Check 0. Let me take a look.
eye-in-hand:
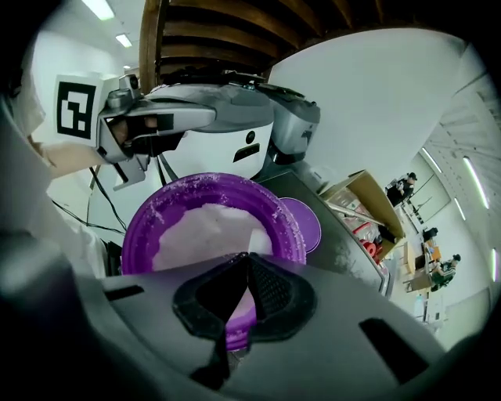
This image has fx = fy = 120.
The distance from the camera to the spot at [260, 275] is 8.7 cm.
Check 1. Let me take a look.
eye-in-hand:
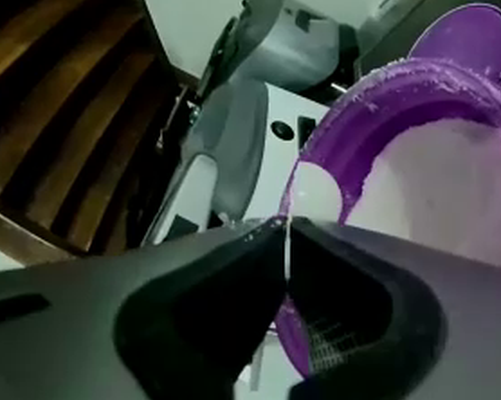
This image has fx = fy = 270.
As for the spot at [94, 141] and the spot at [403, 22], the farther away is the spot at [94, 141].
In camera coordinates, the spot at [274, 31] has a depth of 82.0 cm.
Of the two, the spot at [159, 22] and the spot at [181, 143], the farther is the spot at [159, 22].
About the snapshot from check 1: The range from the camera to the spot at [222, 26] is 131.2 cm.
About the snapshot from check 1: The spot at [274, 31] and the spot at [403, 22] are 59.2 cm apart.
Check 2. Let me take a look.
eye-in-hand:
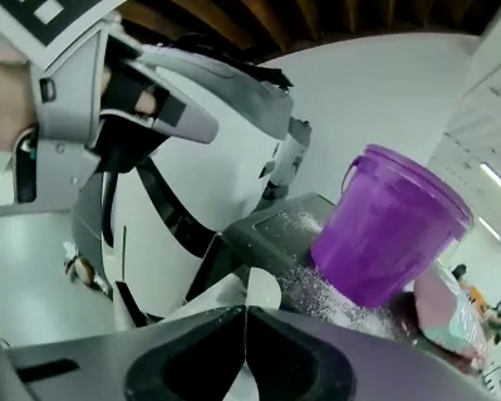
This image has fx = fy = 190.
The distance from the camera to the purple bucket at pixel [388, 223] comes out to 16.6 cm.
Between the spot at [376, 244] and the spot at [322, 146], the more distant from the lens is the spot at [322, 146].
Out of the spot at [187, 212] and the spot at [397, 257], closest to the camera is the spot at [397, 257].
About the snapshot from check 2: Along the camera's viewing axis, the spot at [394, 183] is 16.1 cm out.
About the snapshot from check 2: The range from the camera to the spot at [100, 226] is 50.3 cm.
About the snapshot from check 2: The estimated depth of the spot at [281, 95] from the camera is 46.8 cm.
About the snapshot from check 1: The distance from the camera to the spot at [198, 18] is 128.5 cm.
